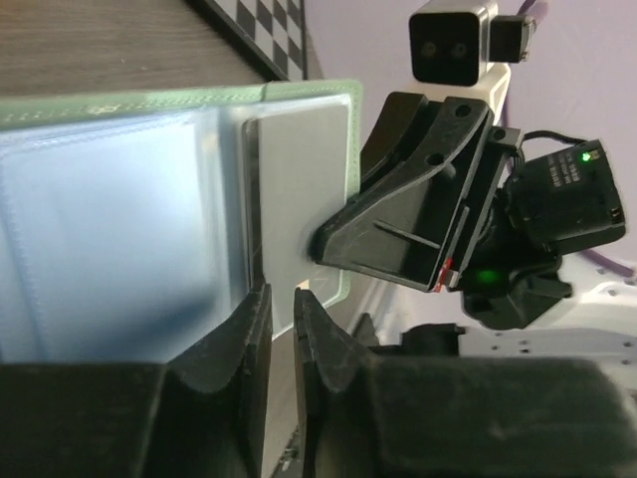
Where along the depth axis is point <26, 202>, counting from the camera (cm)? 8.5 centimetres
Range to point <330, 334> (cm)? 10.0 centimetres
which is nearer, point <536, 95> or point <79, 126> point <79, 126>
In terms of depth, which comes first from the camera: point <350, 258> or point <138, 227>? point <138, 227>
Work out how far point <392, 204> is from the camera's viewpoint. Answer in cm. 20.2 centimetres
How far is point <79, 126> located from point <392, 204> (cm)? 14.0 centimetres
Any idea how far point <536, 95> is from point <26, 202> (cm)? 71.4 centimetres
